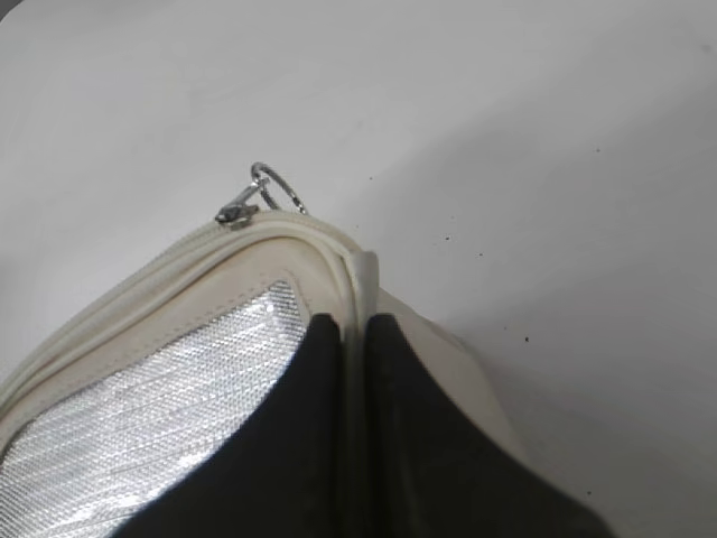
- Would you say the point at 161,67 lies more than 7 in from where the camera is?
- yes
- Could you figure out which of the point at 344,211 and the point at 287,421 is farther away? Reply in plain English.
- Looks like the point at 344,211.
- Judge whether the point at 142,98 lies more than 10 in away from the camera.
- yes
